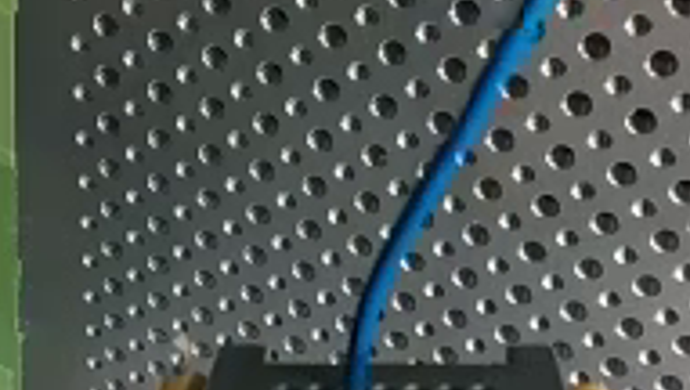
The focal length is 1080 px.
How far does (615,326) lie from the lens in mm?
381

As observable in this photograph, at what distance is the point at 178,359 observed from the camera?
465mm

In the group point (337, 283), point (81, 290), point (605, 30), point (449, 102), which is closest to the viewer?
point (605, 30)

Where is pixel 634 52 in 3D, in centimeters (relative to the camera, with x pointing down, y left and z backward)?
(-4.2, -8.5, -32.3)

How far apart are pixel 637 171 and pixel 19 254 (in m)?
0.26

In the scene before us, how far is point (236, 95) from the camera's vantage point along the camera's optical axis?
0.38 metres

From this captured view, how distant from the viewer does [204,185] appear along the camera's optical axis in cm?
40.6

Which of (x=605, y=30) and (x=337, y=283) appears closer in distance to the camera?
(x=605, y=30)

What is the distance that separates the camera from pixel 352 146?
37.4 centimetres

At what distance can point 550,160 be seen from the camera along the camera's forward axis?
1.156 ft

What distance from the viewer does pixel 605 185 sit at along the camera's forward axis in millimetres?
351

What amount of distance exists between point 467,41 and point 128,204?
15.7 centimetres

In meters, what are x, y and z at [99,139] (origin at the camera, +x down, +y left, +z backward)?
(-0.021, 0.091, -0.410)

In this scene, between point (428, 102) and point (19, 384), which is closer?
point (428, 102)

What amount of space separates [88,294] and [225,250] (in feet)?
0.25

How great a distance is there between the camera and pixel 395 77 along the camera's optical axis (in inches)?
13.93

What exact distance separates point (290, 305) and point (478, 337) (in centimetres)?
7.5
